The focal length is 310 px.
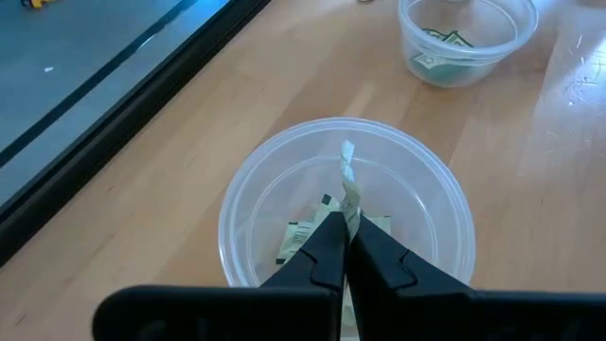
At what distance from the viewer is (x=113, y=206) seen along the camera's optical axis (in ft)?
0.753

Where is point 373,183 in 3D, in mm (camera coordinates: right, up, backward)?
(38, -5, -172)

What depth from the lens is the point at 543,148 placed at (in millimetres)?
241

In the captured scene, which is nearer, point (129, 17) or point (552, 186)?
point (552, 186)

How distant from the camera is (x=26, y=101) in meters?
1.451

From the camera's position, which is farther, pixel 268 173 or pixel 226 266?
pixel 268 173

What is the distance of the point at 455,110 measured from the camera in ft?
0.862

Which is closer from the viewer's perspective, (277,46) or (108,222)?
(108,222)

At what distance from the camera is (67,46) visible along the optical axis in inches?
64.18

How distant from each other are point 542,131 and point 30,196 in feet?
1.307

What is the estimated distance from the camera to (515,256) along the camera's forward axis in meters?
0.202

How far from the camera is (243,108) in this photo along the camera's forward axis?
0.272 metres

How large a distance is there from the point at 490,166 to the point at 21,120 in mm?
1876

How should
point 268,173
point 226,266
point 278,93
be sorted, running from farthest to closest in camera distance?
point 278,93, point 268,173, point 226,266

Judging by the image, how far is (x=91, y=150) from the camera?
0.239m

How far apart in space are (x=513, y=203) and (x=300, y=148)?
6.56 inches

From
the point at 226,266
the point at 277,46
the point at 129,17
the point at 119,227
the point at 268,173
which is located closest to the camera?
the point at 226,266

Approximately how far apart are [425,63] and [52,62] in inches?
78.41

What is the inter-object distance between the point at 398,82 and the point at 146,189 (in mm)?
233

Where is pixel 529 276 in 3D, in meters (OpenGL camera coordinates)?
(0.144, -0.066, -0.196)

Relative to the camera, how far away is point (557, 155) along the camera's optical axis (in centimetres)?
23.8

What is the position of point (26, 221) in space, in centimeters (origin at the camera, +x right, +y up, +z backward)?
(-19.9, -3.4, -21.6)

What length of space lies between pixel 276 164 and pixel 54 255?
0.181 m
